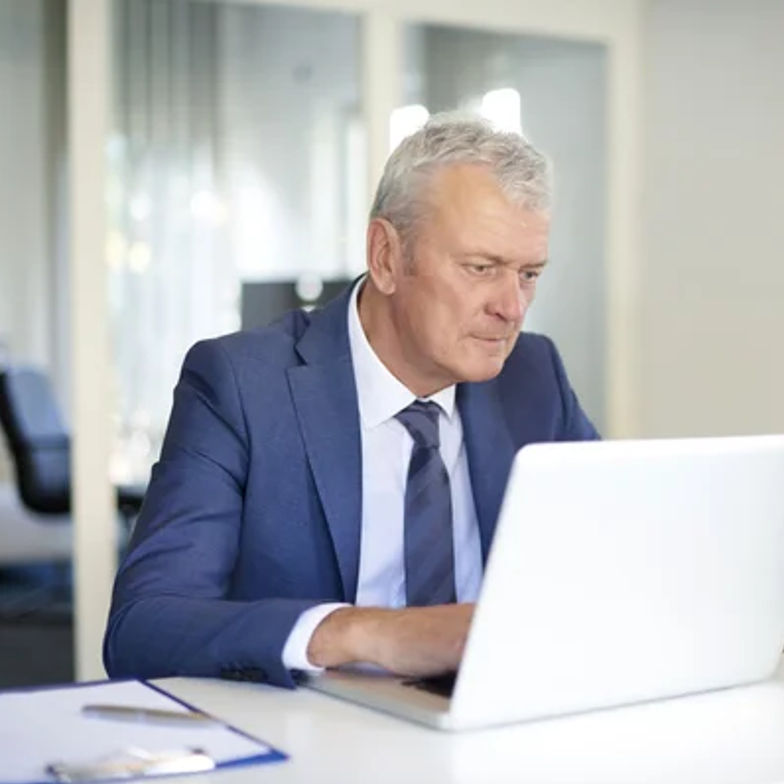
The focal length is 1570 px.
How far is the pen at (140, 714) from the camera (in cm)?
142.4
